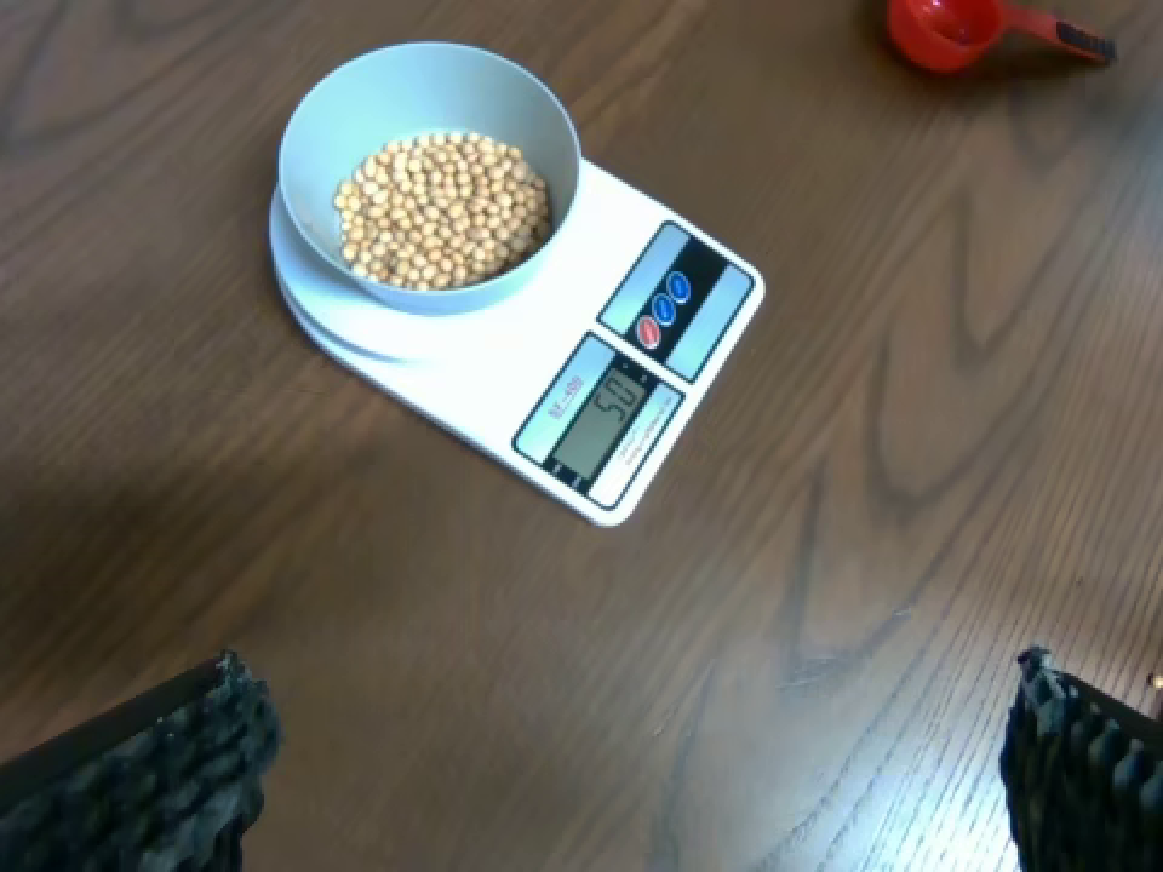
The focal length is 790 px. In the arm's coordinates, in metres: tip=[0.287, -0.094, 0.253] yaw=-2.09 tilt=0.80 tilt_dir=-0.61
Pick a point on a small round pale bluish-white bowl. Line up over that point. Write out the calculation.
Small round pale bluish-white bowl: at (415, 88)
Spot straight below the gripper: (583, 711)
Offset right in the picture: about -0.086 m
Offset up in the picture: about 0.259 m
Picture right, in the arm's axes = (cos(yaw), sin(yaw)) = (cos(-2.09), sin(-2.09)) = (-0.496, -0.868)
Picture up, in the arm's axes = (-sin(yaw), cos(yaw)) = (0.868, -0.496)
Move = offset right * picture right + offset up * picture up = -0.086 * (-0.496, -0.868) + 0.259 * (0.868, -0.496) = (0.267, -0.054) m
New position = tip + move = (0.287, -0.094) + (0.267, -0.054) = (0.554, -0.148) m
Length of the move = sqrt(0.267^2 + (-0.054)^2) = 0.272 m
Already lined up (within 0.02 m)? 0.272 >= 0.02, so no
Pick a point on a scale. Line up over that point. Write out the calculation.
Scale: at (568, 374)
Spot straight below the gripper: (583, 711)
Offset right in the picture: about -0.013 m
Offset up in the picture: about 0.147 m
Picture right, in the arm's axes = (cos(yaw), sin(yaw)) = (cos(-2.09), sin(-2.09)) = (-0.496, -0.868)
Picture up, in the arm's axes = (-sin(yaw), cos(yaw)) = (0.868, -0.496)
Move = offset right * picture right + offset up * picture up = -0.013 * (-0.496, -0.868) + 0.147 * (0.868, -0.496) = (0.134, -0.062) m
New position = tip + move = (0.287, -0.094) + (0.134, -0.062) = (0.421, -0.156) m
Length of the move = sqrt(0.134^2 + (-0.062)^2) = 0.148 m
Already lined up (within 0.02 m)? 0.148 >= 0.02, so no
